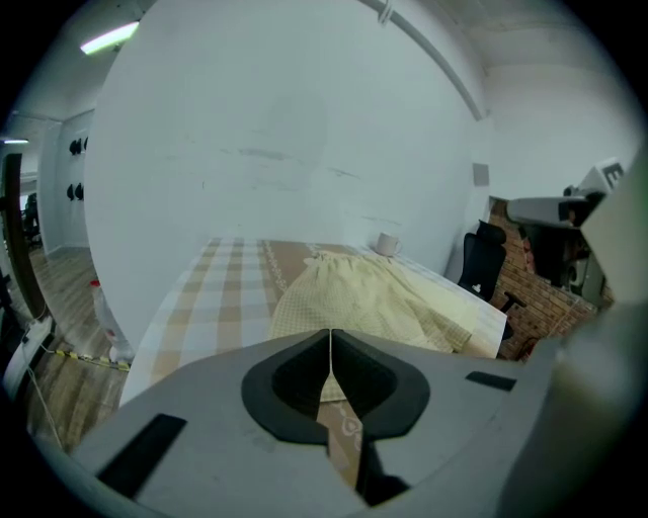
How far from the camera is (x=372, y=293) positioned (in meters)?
0.319

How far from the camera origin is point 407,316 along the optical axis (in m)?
0.238

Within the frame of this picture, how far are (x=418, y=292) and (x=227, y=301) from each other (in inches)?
16.21

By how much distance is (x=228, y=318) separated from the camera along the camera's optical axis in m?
0.180

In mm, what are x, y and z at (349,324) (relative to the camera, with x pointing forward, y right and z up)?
(222, 36, -104)

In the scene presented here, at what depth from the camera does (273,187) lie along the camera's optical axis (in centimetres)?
45.9

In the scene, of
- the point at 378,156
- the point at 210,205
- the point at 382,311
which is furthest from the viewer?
the point at 378,156

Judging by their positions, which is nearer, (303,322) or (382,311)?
(303,322)

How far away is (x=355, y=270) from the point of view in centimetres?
41.7

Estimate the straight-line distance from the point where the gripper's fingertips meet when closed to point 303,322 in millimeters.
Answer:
115

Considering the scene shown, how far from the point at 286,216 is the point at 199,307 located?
0.399 metres

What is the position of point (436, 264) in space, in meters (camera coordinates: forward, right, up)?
(1.146, 0.952, -0.065)

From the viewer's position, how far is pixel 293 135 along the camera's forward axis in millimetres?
413

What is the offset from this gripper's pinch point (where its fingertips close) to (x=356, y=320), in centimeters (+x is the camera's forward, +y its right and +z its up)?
(12.3, 4.1, -4.9)

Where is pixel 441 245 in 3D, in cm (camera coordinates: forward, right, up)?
(107.3, 94.6, 9.6)

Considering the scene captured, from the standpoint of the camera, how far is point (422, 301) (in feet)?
1.005

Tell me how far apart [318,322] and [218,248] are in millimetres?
349

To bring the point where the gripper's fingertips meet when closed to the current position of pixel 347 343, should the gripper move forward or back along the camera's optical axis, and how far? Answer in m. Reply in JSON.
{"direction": "back", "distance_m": 0.018}

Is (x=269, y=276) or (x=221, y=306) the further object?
(x=269, y=276)

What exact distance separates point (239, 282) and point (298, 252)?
9.05 inches

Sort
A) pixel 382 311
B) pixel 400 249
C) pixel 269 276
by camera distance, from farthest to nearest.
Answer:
1. pixel 400 249
2. pixel 269 276
3. pixel 382 311

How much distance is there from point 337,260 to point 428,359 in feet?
1.336

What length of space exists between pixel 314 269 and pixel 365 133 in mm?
569

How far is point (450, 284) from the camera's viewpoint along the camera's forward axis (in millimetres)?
460

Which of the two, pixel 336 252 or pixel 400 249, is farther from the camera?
pixel 400 249

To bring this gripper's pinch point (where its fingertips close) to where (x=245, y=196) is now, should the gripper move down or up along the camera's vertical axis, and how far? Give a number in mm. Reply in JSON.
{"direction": "up", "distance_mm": 245}

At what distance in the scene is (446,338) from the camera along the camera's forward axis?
18.8cm
